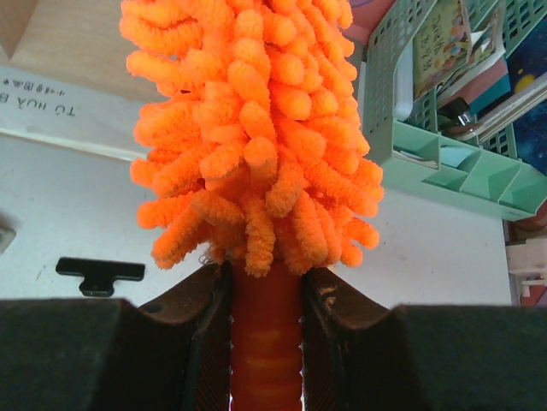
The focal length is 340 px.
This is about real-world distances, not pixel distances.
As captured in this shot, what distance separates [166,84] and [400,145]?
517 mm

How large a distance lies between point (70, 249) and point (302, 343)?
0.42 m

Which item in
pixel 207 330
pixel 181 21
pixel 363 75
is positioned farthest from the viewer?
pixel 363 75

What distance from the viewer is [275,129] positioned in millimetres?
101

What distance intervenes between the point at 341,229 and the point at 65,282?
412 mm

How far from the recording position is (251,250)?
0.10 metres

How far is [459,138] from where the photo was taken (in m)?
0.52

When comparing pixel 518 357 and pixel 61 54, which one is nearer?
pixel 518 357

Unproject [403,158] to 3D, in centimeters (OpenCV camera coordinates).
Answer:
(19.4, -7.4, 50.0)

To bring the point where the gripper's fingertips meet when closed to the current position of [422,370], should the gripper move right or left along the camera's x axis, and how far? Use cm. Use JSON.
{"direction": "right", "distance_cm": 1.6}

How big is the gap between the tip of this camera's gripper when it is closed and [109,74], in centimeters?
18.2

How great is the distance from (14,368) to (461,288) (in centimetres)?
64.6

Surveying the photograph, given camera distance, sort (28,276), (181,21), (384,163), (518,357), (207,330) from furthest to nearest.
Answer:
1. (384,163)
2. (28,276)
3. (181,21)
4. (207,330)
5. (518,357)

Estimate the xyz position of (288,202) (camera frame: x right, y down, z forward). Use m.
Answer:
(0.004, -0.002, 0.095)

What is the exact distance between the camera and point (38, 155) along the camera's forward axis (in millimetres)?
444

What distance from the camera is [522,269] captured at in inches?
23.22

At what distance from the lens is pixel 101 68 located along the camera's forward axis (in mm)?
237

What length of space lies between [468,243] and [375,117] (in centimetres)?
27.9

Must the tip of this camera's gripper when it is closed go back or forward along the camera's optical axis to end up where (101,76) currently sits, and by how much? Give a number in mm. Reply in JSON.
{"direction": "forward", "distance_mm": 86}

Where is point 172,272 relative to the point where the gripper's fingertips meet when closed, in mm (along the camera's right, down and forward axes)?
(-131, 67, 298)

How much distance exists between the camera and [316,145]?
98mm

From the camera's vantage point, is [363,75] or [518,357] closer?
[518,357]

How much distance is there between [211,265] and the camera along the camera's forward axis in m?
0.11

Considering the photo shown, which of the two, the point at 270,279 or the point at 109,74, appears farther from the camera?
the point at 109,74

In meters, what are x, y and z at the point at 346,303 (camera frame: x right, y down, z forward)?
(0.018, 0.023, 0.083)

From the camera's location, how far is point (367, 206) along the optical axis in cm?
10.9

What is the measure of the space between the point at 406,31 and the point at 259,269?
0.59 m
